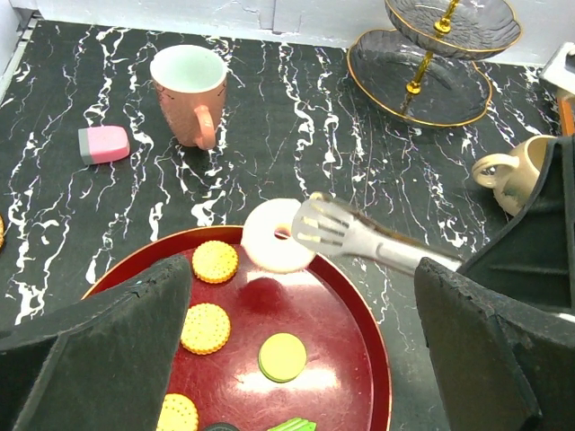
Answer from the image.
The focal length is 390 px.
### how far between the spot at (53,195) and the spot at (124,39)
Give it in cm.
That's roughly 29.5 cm.

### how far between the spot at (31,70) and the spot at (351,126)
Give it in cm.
That's roughly 44.9 cm.

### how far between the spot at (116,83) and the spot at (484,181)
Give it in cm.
That's roughly 52.1 cm.

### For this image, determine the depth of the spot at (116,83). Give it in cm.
Approximately 55.4 cm.

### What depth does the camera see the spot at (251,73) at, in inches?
Estimated at 23.7 in.

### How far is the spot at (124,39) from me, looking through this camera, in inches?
About 23.9 in from the camera.

